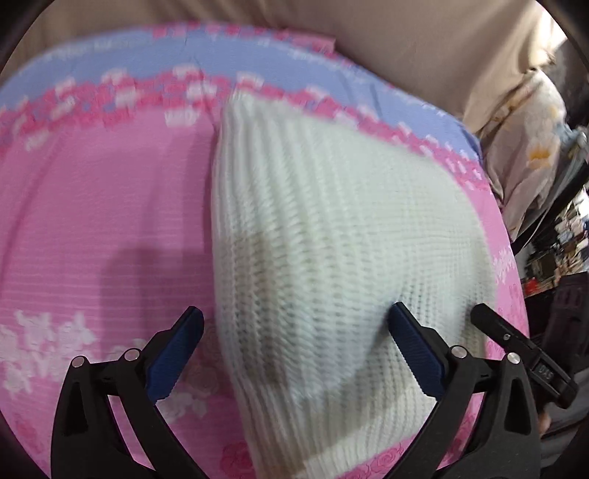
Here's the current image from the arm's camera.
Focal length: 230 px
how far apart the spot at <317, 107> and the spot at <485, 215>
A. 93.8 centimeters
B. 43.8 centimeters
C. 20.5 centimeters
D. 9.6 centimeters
B.
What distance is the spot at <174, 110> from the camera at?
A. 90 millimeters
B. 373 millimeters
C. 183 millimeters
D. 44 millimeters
C.
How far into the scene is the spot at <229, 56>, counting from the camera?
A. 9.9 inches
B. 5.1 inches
A.
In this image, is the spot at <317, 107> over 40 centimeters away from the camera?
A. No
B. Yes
A.
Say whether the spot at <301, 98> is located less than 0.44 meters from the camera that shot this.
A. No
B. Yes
B.
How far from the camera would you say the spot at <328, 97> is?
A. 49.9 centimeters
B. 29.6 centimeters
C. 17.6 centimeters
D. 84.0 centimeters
B.
